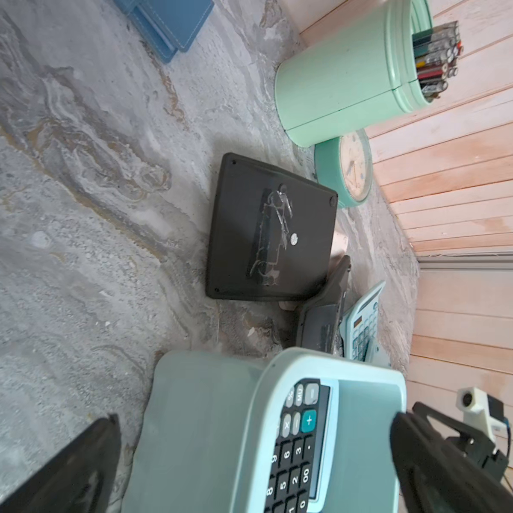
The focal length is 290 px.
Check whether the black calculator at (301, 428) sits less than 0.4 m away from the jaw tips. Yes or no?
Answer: yes
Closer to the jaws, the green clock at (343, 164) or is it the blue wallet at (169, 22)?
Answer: the blue wallet
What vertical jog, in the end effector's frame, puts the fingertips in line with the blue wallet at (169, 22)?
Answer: up by 0.147 m
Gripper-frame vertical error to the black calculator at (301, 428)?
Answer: down by 0.142 m
